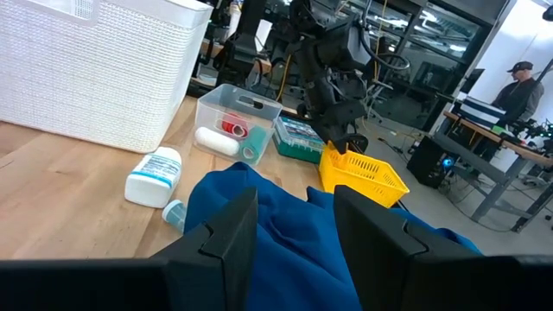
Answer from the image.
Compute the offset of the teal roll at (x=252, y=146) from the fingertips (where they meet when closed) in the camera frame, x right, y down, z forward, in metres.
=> (-0.047, -0.034, 0.376)
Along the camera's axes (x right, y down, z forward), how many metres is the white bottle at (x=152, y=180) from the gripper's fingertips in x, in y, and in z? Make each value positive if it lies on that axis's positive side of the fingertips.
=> (-0.146, 0.009, 0.204)
